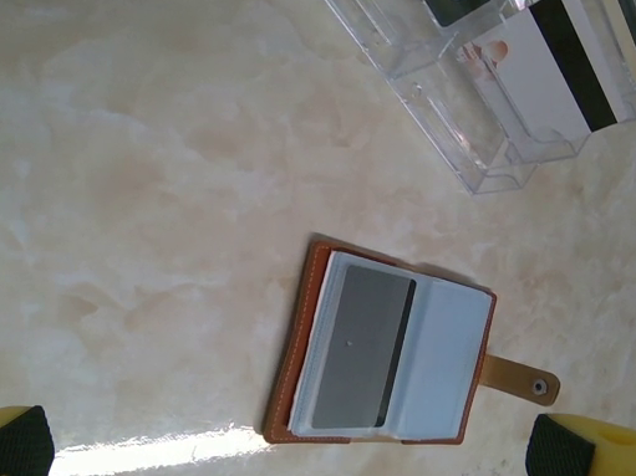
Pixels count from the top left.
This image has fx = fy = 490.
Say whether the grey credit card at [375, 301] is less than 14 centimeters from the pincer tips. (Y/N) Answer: N
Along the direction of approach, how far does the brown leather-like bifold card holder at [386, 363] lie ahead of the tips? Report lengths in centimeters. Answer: 14.9
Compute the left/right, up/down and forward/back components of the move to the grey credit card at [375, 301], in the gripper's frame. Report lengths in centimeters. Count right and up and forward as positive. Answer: 4.6, -6.4, 15.5
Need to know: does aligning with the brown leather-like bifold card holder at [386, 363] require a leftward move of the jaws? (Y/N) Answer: N
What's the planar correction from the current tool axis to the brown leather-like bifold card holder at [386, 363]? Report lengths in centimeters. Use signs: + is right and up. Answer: 5.4, -10.0
